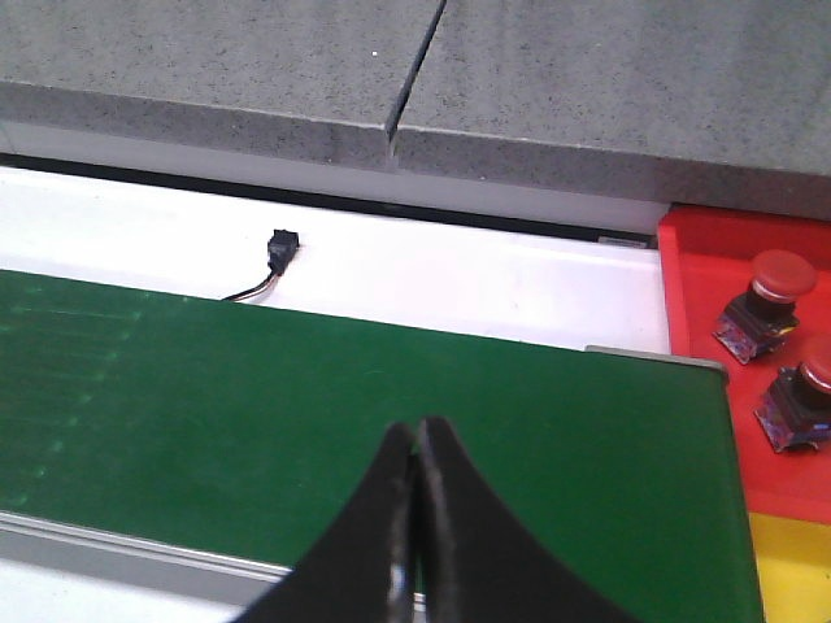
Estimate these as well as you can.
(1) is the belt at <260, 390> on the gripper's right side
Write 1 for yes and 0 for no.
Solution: 0
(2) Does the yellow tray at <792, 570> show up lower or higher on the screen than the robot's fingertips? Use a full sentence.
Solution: In the picture, the yellow tray at <792, 570> appears lower than the robot's fingertips.
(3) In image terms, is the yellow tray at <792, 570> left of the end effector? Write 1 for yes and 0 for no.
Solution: 0
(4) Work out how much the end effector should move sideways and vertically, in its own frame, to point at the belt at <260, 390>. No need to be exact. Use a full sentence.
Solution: To center the belt at <260, 390> on the tool axis, the gripper moves 9 cm left and 10 cm down.
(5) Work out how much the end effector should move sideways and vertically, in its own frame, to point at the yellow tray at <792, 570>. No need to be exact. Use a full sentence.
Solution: To center the yellow tray at <792, 570> on the tool axis, the gripper moves 20 cm right and 19 cm down.
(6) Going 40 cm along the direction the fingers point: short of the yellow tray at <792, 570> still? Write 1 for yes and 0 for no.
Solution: 0
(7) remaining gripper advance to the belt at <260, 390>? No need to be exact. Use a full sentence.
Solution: To be level with the belt at <260, 390>, the gripper must still advance 21 cm.
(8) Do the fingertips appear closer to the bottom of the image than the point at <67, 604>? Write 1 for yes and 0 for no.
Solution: 0.
